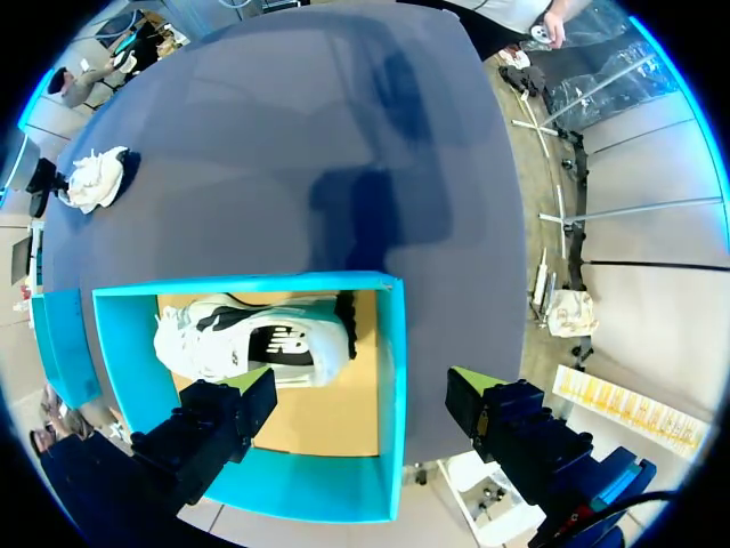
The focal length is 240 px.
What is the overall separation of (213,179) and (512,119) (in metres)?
1.629

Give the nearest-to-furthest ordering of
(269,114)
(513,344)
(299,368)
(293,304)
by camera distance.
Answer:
(299,368)
(293,304)
(269,114)
(513,344)

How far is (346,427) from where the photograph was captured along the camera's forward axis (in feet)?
1.021

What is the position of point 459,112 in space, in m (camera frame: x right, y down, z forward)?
(0.153, -0.266, 0.295)

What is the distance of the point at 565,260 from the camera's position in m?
1.120

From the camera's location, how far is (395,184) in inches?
11.78

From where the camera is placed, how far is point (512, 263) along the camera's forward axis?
0.312m

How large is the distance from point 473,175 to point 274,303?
1.086ft

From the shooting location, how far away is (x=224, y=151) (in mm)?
287

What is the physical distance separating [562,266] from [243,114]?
5.489ft

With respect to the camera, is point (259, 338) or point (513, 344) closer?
point (259, 338)

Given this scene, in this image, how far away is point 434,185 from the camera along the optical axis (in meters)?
0.301

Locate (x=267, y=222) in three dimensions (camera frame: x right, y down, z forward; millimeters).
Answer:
(-127, -76, 296)

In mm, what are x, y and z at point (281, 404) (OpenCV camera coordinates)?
(-120, 183, 306)

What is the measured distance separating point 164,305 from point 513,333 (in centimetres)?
55.9

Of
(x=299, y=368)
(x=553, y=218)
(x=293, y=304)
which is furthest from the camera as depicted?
(x=553, y=218)

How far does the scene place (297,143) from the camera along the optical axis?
0.291 meters

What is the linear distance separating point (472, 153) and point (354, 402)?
1.323 ft

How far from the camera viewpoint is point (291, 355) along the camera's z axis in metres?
0.254

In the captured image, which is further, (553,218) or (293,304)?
(553,218)

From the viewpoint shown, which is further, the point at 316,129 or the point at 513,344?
the point at 513,344

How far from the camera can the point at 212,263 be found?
297 millimetres

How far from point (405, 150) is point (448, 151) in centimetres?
6.6
